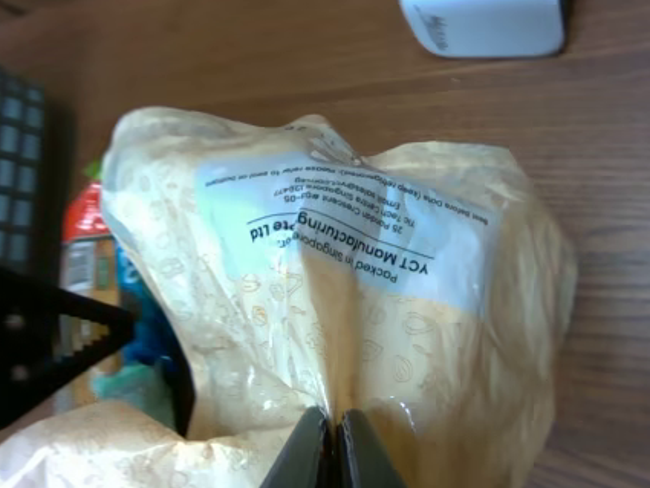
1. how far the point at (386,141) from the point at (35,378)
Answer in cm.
24.9 centimeters
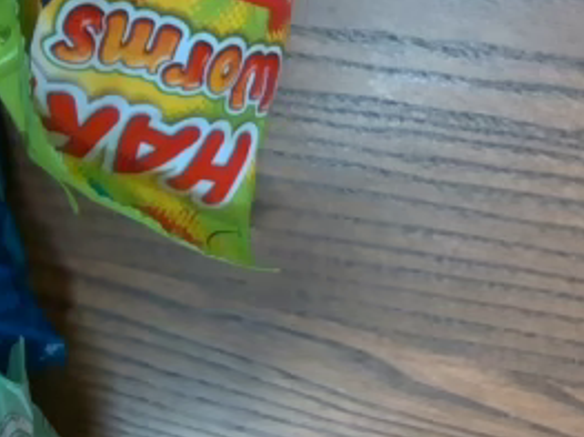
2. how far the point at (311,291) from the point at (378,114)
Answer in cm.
5.6 centimeters
